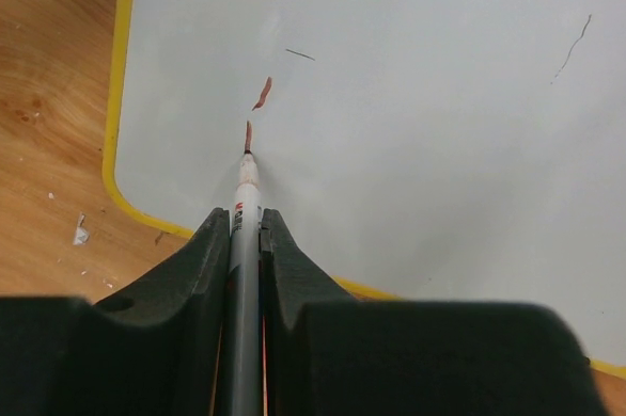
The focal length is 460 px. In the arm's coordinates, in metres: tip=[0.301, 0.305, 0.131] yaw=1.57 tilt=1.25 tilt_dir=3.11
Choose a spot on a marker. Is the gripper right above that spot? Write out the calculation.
Marker: at (240, 383)
Going straight down, the gripper lands at: (248, 222)
Error right in the image ≈ -0.003 m
Error up in the image ≈ -0.044 m
Image right, in the arm's axes = (cos(yaw), sin(yaw)) = (cos(1.57), sin(1.57)) = (0.001, 1.000)
Image up, in the arm's axes = (-sin(yaw), cos(yaw)) = (-1.000, 0.001)
Move = error right · image right + error up · image up = -0.003 · (0.001, 1.000) + (-0.044) · (-1.000, 0.001) = (0.044, -0.003) m
Goal = tip + move = (0.301, 0.305) + (0.044, -0.003) = (0.345, 0.302) m
Length of the move = √(0.044² + (-0.003)²) = 0.044 m
Lined up (within 0.02 m)? 0.044 ≥ 0.02, so no
